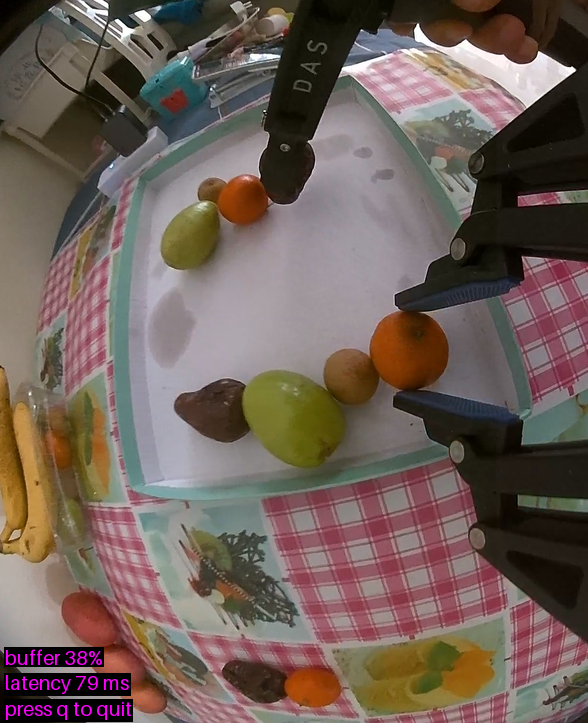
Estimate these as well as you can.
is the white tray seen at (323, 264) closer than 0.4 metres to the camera yep
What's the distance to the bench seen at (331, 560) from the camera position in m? roughly 0.140 metres
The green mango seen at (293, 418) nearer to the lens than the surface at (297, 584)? yep
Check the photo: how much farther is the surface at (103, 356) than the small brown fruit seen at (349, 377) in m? roughly 0.099 metres
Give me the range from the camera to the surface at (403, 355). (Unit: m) roughly 0.113 metres
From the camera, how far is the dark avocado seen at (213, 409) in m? roughly 0.145 metres
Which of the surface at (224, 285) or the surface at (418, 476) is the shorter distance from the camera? the surface at (418, 476)
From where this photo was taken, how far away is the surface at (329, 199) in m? roughly 0.175 metres
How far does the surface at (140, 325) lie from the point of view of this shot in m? roughly 0.212 metres
